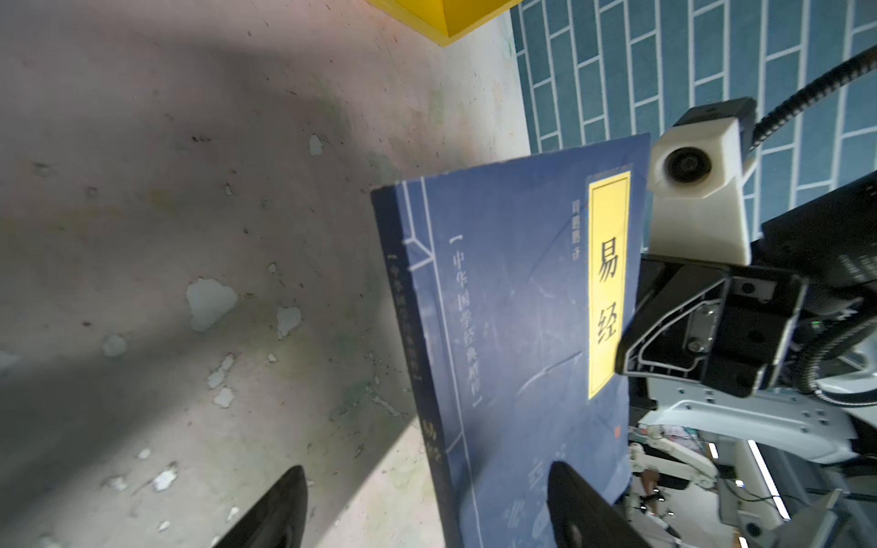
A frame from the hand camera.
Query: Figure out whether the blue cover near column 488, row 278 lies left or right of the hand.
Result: Pretty sure it's right.
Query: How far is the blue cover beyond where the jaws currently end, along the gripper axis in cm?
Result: About 1.9 centimetres.
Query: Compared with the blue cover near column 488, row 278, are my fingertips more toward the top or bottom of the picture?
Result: The fingertips are nearer the bottom of the picture than the blue cover near column 488, row 278.
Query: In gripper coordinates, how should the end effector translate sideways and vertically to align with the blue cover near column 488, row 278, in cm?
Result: Move the gripper 1.9 centimetres right and 5.3 centimetres up.
